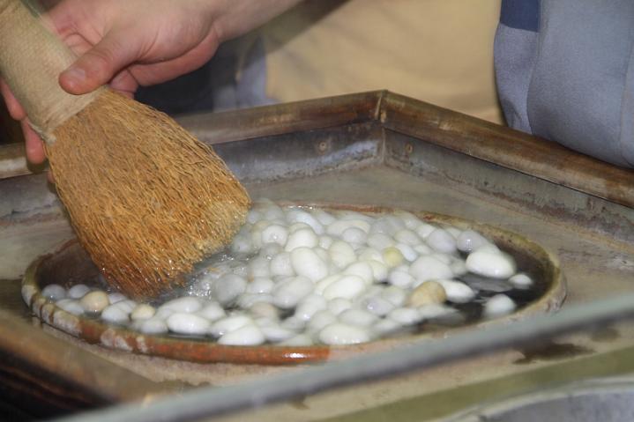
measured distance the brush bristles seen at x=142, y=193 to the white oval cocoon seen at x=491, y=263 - 230 millimetres
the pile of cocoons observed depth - 902 millimetres
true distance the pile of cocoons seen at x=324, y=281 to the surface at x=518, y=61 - 303 millimetres
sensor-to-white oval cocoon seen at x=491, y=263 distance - 928 millimetres
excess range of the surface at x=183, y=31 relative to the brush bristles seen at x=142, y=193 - 193 millimetres
